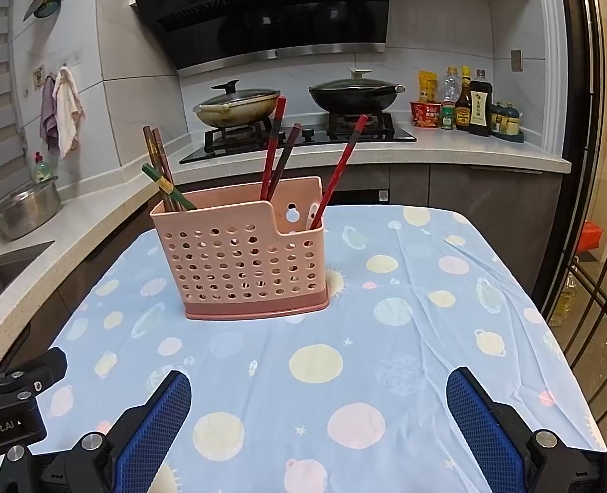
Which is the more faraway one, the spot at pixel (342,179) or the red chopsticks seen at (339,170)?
spot at pixel (342,179)
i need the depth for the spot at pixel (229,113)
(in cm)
98.3
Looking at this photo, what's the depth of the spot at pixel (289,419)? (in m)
0.248
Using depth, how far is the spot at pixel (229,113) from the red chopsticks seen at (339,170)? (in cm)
79.0
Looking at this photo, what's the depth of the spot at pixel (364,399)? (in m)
0.258
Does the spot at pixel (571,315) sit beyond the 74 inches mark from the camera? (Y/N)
N.
